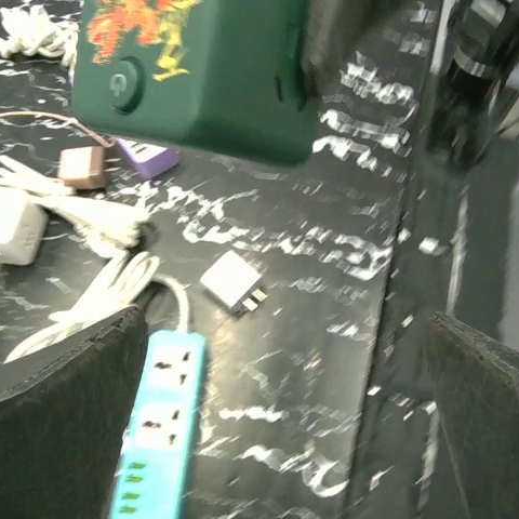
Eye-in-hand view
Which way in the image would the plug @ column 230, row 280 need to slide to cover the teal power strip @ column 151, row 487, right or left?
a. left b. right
a.
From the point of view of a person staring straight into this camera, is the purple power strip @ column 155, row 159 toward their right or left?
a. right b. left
a.
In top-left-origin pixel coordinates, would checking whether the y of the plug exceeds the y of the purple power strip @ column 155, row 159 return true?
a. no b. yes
b.
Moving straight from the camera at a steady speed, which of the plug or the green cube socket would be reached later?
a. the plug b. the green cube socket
a.
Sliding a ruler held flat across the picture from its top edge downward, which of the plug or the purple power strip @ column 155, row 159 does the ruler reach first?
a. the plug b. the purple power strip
b.
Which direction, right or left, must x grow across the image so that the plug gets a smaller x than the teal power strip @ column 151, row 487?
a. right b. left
b.
